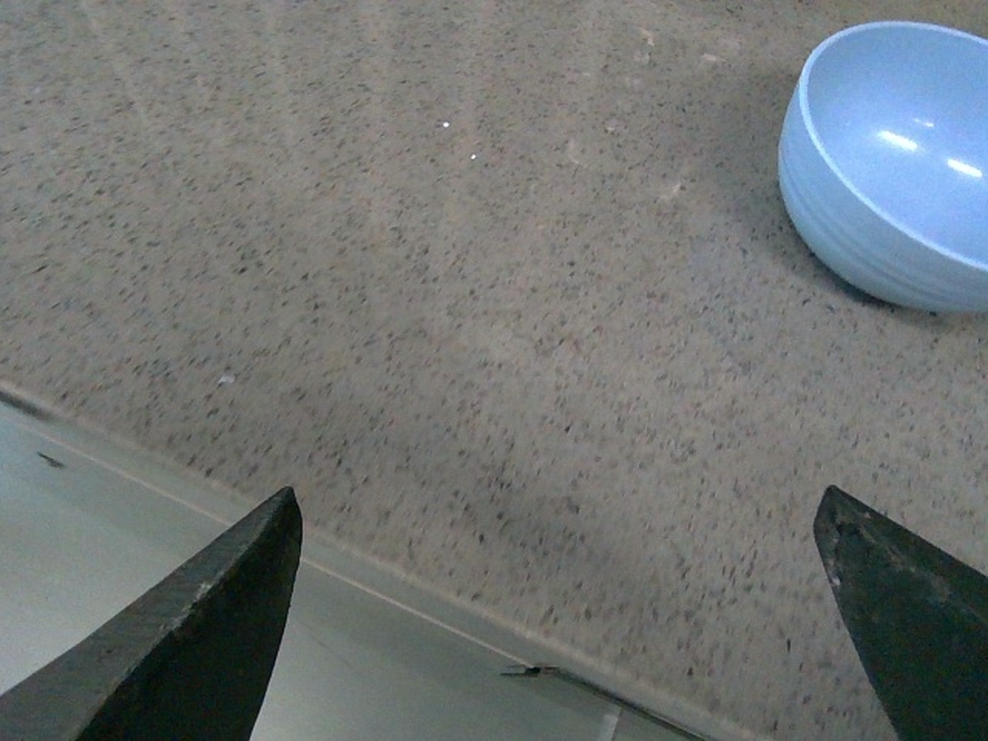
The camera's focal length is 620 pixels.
Prompt: lateral offset of the blue bowl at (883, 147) from the gripper fingers? Measure in centimetres.
Response: right: 17.9 centimeters

Prompt: Would the gripper still be short of the blue bowl after advancing 40 centimeters in the direction it points? True or false?
Response: false

